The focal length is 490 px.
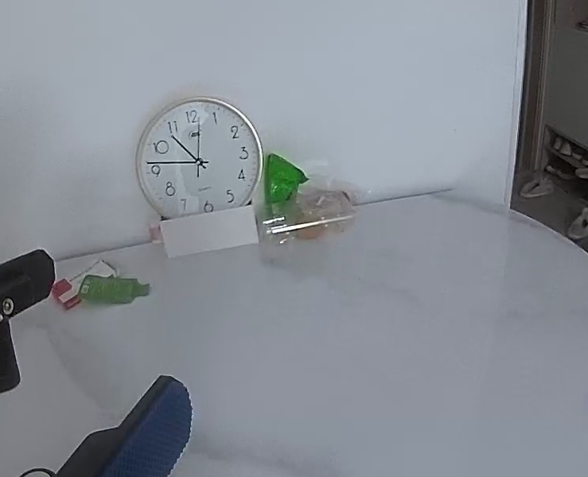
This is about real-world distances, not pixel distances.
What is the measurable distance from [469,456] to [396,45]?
0.79 meters

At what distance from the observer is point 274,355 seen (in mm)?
717

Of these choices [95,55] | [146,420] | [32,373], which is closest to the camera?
[146,420]

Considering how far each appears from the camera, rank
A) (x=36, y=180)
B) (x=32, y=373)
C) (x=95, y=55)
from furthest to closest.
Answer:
(x=36, y=180) > (x=95, y=55) > (x=32, y=373)

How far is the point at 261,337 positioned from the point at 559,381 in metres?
0.45

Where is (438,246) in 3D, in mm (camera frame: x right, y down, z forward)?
(278, 14, 919)

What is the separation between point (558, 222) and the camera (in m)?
2.32

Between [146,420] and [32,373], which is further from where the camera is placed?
[32,373]

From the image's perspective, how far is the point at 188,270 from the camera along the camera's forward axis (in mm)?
940

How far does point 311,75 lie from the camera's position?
94.6 cm

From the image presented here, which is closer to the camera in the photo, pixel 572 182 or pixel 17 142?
pixel 17 142

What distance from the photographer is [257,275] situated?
2.954ft

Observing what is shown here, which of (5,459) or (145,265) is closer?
(5,459)

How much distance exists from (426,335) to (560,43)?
2452mm

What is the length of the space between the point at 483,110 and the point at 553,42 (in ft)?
6.30

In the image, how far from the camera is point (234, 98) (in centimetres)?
94.1

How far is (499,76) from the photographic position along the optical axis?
101.2 centimetres

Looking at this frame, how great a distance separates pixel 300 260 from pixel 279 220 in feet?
0.33

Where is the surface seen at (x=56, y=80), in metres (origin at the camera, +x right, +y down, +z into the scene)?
(-0.479, -0.301, 0.849)

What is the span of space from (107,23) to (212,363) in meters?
0.64

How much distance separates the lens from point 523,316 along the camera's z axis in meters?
0.71

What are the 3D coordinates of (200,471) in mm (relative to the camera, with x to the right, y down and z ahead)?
(-126, 284, 555)

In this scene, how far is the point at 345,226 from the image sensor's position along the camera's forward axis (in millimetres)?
1017
